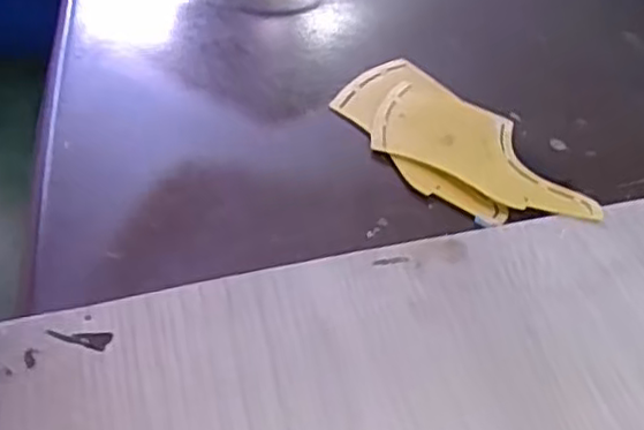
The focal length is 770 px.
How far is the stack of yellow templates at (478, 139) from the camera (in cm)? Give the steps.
Endpoints: (352, 80), (598, 221)
Physical span ≈ 16.1 cm
Span in the image = √((598 - 352)² + (221 - 80)²) = 284 px
Distance = focal length × physical span / span in the image = 770 × 16.1 / 284 = 43.7 cm
